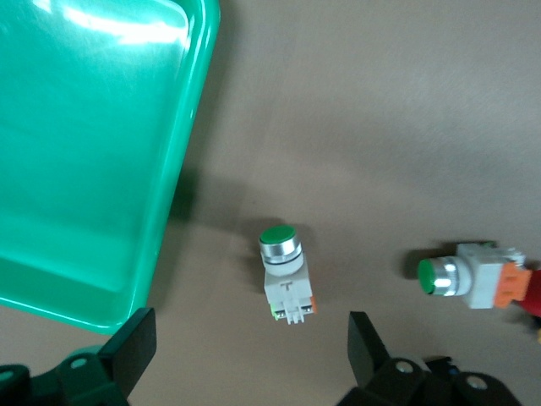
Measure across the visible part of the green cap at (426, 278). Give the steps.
True size ≈ 2.4 cm
Edges: (426, 259), (426, 293)
Apparent size = 293 − 259 = 34 px
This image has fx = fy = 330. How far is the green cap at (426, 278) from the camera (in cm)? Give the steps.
Distance = focal length × true size / apparent size = 330 × 2.4 / 34 = 23.3 cm
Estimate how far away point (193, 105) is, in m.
0.18
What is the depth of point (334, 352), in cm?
28.1
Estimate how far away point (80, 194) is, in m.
0.23
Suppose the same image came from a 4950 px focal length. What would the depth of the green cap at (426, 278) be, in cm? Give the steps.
Distance = focal length × true size / apparent size = 4950 × 2.4 / 34 = 349.4 cm
